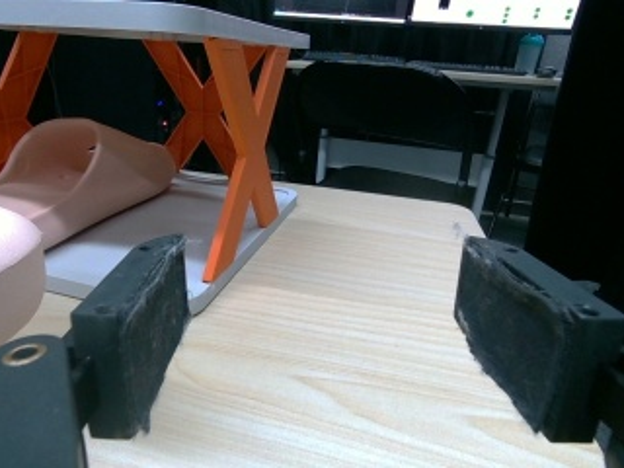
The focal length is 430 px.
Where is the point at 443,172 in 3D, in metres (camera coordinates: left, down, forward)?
(-0.578, -0.272, 1.914)

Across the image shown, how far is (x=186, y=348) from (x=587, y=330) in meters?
0.208

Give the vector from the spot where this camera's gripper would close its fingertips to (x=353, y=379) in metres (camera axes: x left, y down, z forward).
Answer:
(-0.021, 0.070, 0.113)

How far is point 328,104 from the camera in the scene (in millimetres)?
1038

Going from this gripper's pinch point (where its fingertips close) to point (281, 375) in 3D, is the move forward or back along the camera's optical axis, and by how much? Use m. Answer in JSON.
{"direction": "forward", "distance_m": 0.111}

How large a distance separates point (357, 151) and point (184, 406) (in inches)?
76.64

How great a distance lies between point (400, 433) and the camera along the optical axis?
19.7 centimetres

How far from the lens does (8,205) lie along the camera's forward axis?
0.953ft

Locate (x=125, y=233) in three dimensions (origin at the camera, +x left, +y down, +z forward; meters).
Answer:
(0.156, -0.001, 0.345)

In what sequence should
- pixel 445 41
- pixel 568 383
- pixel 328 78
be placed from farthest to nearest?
pixel 445 41
pixel 328 78
pixel 568 383

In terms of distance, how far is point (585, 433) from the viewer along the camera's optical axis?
73mm

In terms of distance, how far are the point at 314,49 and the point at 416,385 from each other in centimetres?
208.6

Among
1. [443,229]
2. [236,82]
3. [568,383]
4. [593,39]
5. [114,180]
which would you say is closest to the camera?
[568,383]

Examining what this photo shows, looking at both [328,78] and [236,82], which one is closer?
[236,82]

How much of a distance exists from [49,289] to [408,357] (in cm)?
23.2

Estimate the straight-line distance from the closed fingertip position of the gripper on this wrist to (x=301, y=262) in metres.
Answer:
0.232

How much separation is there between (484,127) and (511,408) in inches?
84.93

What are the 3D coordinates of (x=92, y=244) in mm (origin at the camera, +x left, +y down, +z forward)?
(171, 8, 319)

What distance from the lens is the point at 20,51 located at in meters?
0.351

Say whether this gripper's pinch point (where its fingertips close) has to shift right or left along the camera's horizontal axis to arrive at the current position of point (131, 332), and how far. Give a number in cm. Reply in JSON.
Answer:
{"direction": "left", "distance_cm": 3.1}

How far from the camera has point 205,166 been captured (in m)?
1.889

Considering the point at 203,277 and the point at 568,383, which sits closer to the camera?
the point at 568,383

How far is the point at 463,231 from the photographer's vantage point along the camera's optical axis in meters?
0.440

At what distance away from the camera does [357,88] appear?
0.981 metres

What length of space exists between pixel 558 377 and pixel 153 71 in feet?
5.953

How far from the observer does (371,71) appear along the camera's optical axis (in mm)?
935

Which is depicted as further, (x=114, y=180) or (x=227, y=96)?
(x=114, y=180)
